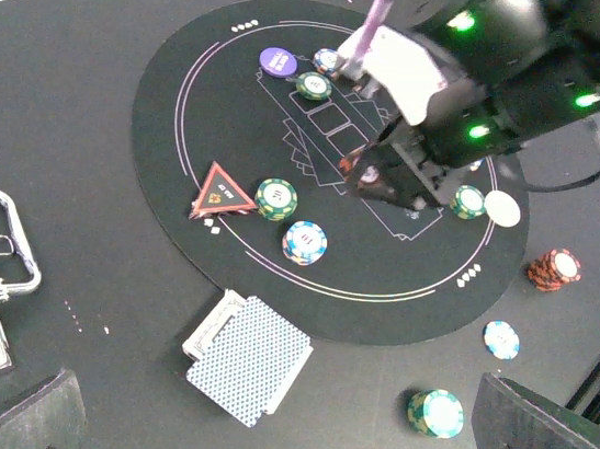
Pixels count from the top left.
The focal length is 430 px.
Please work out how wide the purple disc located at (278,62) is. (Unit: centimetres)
4.6 cm, roughly.

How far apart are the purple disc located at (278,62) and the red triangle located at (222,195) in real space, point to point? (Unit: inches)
Close to 8.4 in.

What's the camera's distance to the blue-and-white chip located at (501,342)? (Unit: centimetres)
Depth: 44.1 cm.

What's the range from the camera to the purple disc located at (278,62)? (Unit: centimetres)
Somewhere near 52.8 cm.

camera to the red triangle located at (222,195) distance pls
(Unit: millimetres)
The red triangle located at (222,195) sits about 423 mm away.

